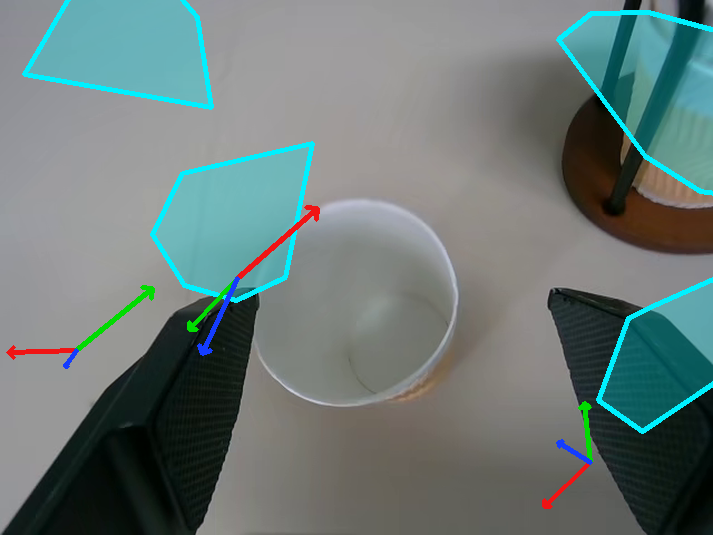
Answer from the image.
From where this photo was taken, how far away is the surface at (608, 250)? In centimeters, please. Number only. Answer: 21.0
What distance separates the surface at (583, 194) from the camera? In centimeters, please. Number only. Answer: 21.8
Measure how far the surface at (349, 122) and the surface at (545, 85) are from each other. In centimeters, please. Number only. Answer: 11.7
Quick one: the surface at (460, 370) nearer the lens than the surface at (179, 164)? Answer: yes
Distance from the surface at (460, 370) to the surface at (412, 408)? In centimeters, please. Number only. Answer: 2.8
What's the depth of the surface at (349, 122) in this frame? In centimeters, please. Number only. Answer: 28.2
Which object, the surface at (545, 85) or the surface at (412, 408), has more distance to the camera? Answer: surface at (545, 85)
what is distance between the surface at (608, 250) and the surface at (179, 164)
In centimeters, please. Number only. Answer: 28.0
